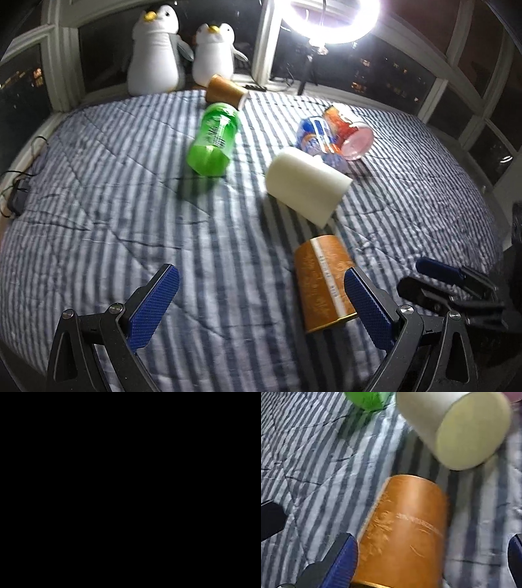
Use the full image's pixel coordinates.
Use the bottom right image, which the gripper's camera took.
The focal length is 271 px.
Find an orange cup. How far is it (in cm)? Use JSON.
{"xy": [403, 542], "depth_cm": 15.6}
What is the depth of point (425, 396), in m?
0.213
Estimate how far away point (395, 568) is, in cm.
14.4
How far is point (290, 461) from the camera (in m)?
0.359
